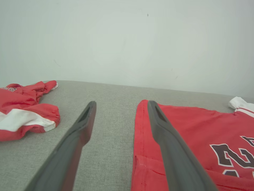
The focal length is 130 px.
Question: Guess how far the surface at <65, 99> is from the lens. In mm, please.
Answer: 343

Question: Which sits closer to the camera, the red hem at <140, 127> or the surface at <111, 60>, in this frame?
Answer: red hem at <140, 127>

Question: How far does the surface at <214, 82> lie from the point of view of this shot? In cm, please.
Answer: 64.9

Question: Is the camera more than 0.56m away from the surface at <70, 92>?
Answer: no

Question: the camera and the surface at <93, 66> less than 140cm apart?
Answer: yes

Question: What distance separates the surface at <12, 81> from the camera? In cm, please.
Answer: 63.4

